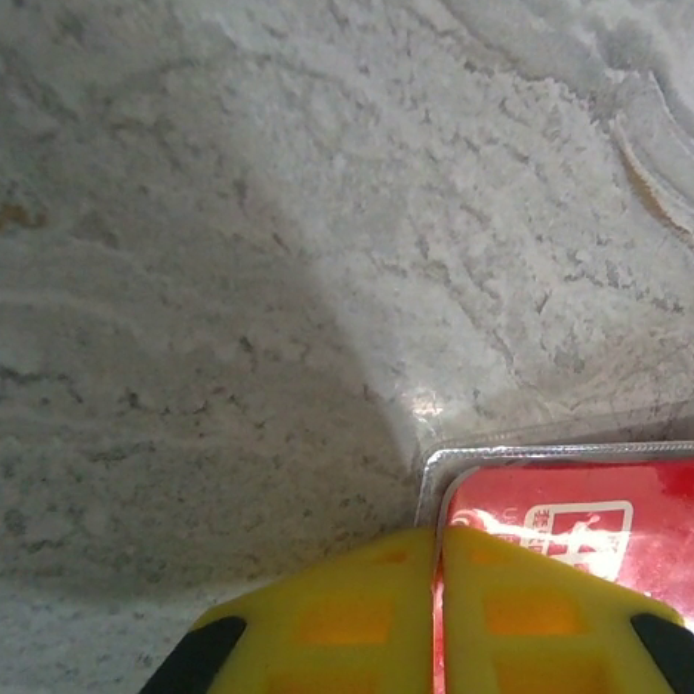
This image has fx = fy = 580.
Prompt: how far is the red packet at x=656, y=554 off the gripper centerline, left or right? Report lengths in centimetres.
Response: 4.3 right

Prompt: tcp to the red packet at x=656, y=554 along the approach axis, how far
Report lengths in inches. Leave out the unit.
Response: 0.5

